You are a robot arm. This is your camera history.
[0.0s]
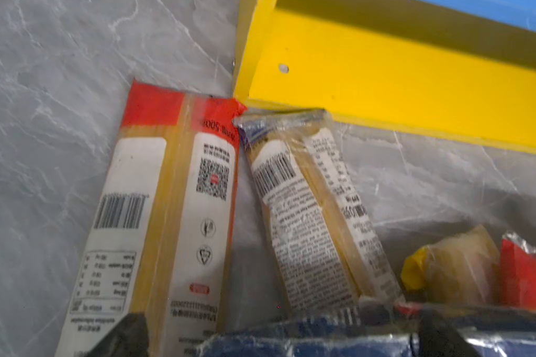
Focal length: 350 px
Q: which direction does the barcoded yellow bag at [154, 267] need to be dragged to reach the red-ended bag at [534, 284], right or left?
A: right
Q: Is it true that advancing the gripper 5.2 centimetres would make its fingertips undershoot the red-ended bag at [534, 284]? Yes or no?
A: yes
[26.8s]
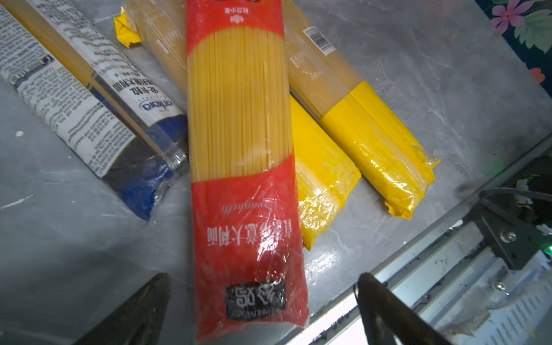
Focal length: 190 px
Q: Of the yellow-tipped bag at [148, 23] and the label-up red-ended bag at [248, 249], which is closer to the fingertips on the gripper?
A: label-up red-ended bag
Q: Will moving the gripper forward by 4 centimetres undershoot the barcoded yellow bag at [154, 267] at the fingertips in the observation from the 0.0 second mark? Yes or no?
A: yes
